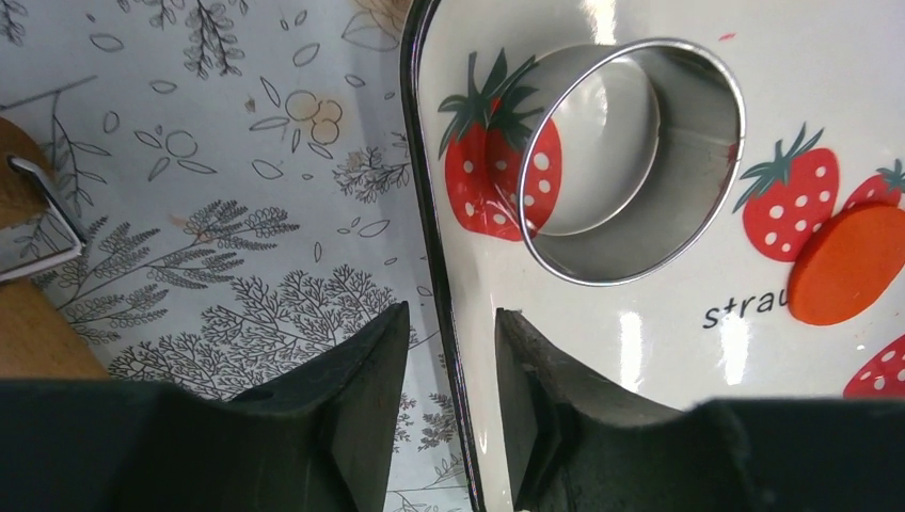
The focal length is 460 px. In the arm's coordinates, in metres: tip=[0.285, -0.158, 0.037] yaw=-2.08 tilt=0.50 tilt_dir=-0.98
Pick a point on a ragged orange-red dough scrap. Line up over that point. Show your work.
Ragged orange-red dough scrap: pixel (850, 261)
Spot straight below the gripper: (433, 286)
Gap right in the picture ≈ 0.196 m
Gap up in the picture ≈ -0.009 m, ignoring height (the point only appears above the landing spot because of the viewpoint)
Picture right, in the arm's axes = (cos(yaw), sin(yaw)) = (cos(-2.08), sin(-2.08)) = (-0.487, -0.873)
Picture up, in the arm's axes = (-sin(yaw), cos(yaw)) = (0.873, -0.487)
Move = gap right × picture right + gap up × picture up = 0.196 × (-0.487, -0.873) + (-0.009) × (0.873, -0.487) = (-0.103, -0.167) m
Target = tip + move = (0.285, -0.158) + (-0.103, -0.167) = (0.182, -0.325) m
Length of the move = √((-0.103)² + (-0.167)²) = 0.196 m
Already lined up (within 0.02 m)? 0.196 ≥ 0.02, so no
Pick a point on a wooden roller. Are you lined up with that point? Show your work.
Wooden roller: pixel (45, 352)
Spot straight below the gripper: (433, 286)
Gap right in the picture ≈ -0.116 m
Gap up in the picture ≈ 0.001 m
Picture right, in the arm's axes = (cos(yaw), sin(yaw)) = (cos(-2.08), sin(-2.08)) = (-0.487, -0.873)
Picture up, in the arm's axes = (-sin(yaw), cos(yaw)) = (0.873, -0.487)
Move = gap right × picture right + gap up × picture up = -0.116 × (-0.487, -0.873) + 0.001 × (0.873, -0.487) = (0.057, 0.101) m
Target = tip + move = (0.285, -0.158) + (0.057, 0.101) = (0.342, -0.057) m
Length of the move = √(0.057² + 0.101²) = 0.116 m
Lined up (within 0.02 m)? 0.116 ≥ 0.02, so no
